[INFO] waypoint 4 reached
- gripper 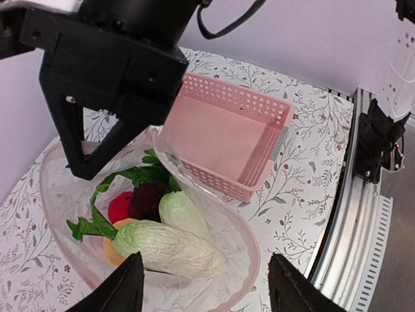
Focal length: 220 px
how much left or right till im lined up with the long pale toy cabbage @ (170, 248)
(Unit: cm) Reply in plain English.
I'd say 3 cm to the left.
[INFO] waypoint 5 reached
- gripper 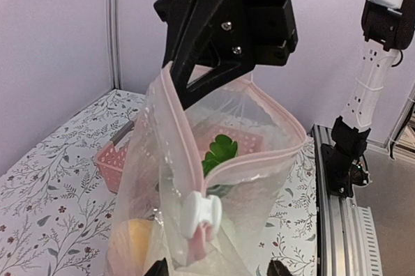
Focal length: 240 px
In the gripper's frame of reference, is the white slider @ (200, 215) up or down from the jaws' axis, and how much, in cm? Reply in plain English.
3 cm up.
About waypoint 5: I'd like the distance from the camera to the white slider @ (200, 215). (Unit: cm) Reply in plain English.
Roughly 8 cm.
